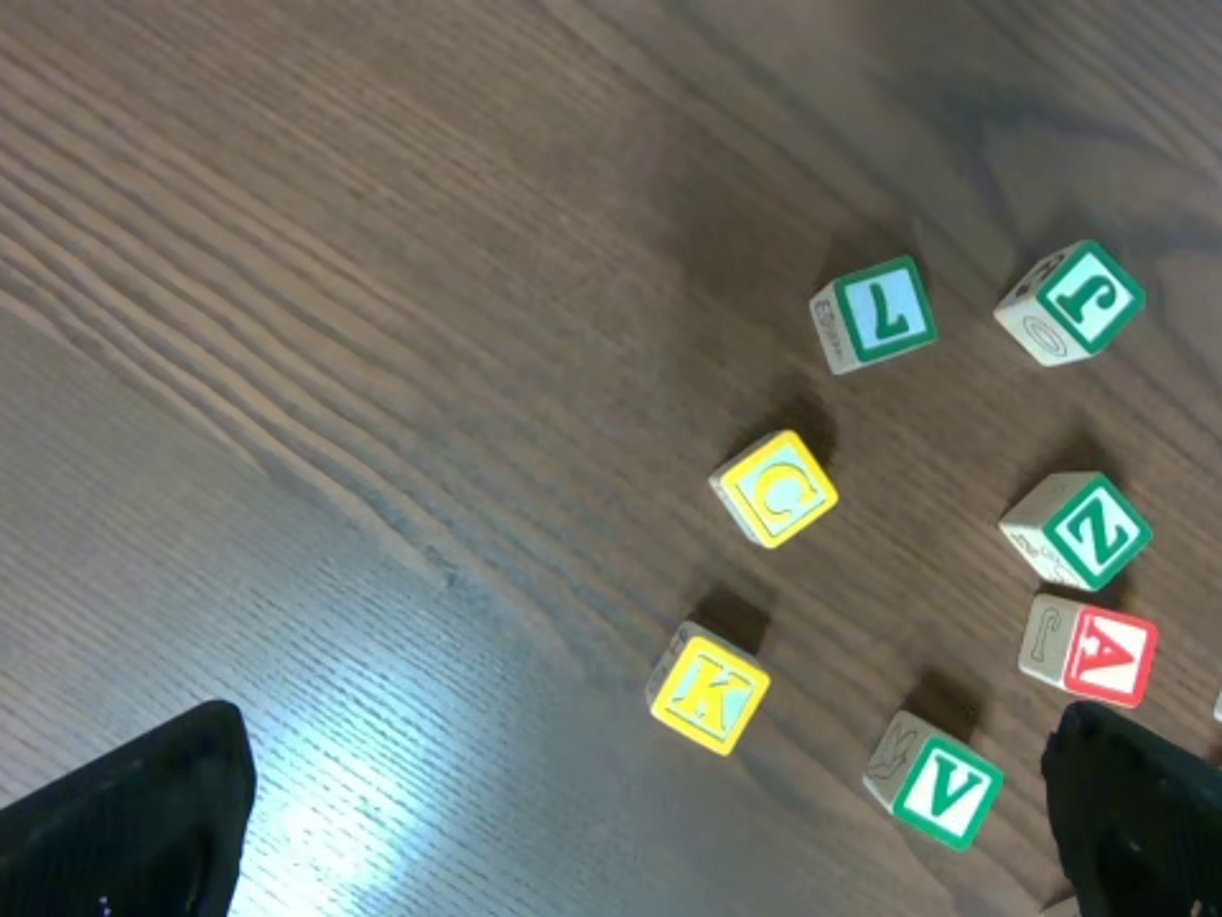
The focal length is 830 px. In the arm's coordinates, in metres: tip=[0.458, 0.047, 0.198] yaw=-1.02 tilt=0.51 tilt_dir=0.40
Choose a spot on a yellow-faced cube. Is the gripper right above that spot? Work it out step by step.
Yellow-faced cube: at (775, 487)
Going straight down, the gripper lands at: (592, 581)
Error right in the picture ≈ 0.060 m
Error up in the picture ≈ 0.034 m
Picture right, in the arm's axes = (cos(yaw), sin(yaw)) = (cos(-1.02), sin(-1.02)) = (0.523, -0.852)
Picture up, in the arm's axes = (-sin(yaw), cos(yaw)) = (0.852, 0.523)
Move = error right × picture right + error up × picture up = 0.060 × (0.523, -0.852) + 0.034 × (0.852, 0.523) = (0.060, -0.033) m
Goal = tip + move = (0.458, 0.047) + (0.060, -0.033) = (0.518, 0.014) m
Length of the move = √(0.060² + (-0.033)²) = 0.068 m
Lined up (within 0.02 m)? 0.068 ≥ 0.02, so no
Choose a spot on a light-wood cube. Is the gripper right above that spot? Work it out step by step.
Light-wood cube: at (871, 306)
Going straight down, the gripper lands at: (592, 581)
Error right in the picture ≈ 0.092 m
Error up in the picture ≈ 0.095 m
Picture right, in the arm's axes = (cos(yaw), sin(yaw)) = (cos(-1.02), sin(-1.02)) = (0.523, -0.852)
Picture up, in the arm's axes = (-sin(yaw), cos(yaw)) = (0.852, 0.523)
Move = error right × picture right + error up × picture up = 0.092 × (0.523, -0.852) + 0.095 × (0.852, 0.523) = (0.129, -0.029) m
Goal = tip + move = (0.458, 0.047) + (0.129, -0.029) = (0.587, 0.018) m
Length of the move = √(0.129² + (-0.029)²) = 0.132 m
Lined up (within 0.02 m)? 0.132 ≥ 0.02, so no
